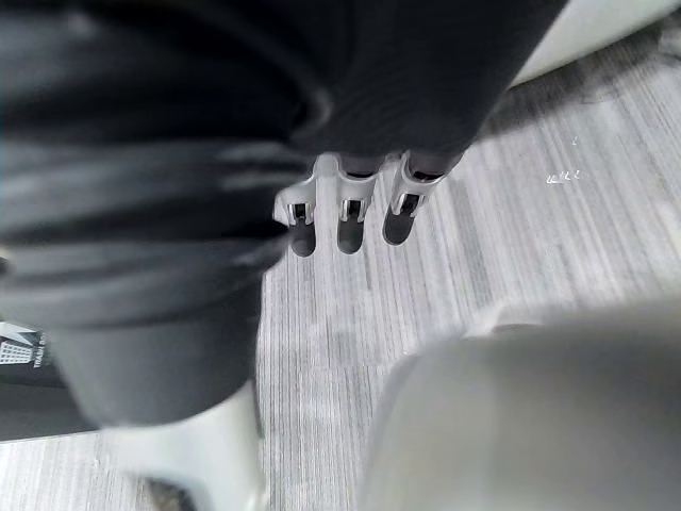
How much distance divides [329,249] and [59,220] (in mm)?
651

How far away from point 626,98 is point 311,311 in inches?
27.10

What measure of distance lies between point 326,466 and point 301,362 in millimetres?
184

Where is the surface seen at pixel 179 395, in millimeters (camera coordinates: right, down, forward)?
(-32, 26, 66)

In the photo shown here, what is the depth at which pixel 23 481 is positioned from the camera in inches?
33.15

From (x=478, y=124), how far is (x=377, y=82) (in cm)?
2.6

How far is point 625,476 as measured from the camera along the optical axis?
0.16 meters

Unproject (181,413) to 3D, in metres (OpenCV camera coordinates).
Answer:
(-0.034, 0.033, 0.073)

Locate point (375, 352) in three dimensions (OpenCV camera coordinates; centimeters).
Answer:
(7.9, 15.4, 58.2)

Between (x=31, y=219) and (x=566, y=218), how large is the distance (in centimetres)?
64.8

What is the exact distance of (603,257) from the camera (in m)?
0.48

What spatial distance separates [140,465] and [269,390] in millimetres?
560

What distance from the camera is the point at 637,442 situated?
168 millimetres

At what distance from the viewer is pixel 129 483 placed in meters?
0.70

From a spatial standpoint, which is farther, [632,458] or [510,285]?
[510,285]

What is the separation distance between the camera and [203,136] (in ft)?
0.13

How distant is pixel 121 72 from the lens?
0.04 metres

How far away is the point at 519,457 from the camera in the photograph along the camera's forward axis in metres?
0.20

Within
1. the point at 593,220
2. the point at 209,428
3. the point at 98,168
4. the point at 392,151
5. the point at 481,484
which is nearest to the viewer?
the point at 98,168

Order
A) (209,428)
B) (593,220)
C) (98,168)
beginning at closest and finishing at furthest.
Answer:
(98,168), (209,428), (593,220)

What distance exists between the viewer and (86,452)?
0.78 m

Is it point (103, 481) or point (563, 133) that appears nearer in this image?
point (563, 133)
